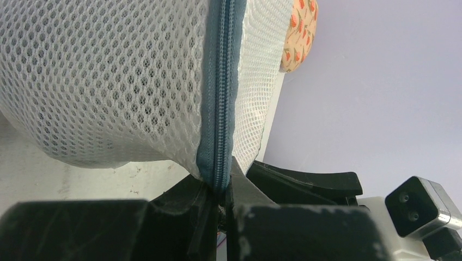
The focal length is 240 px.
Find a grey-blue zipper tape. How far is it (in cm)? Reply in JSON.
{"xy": [223, 32], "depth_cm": 7.8}
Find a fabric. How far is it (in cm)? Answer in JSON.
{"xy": [303, 17], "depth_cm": 49.9}
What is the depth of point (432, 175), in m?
0.570
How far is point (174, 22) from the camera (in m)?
0.083
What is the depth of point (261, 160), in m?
0.705
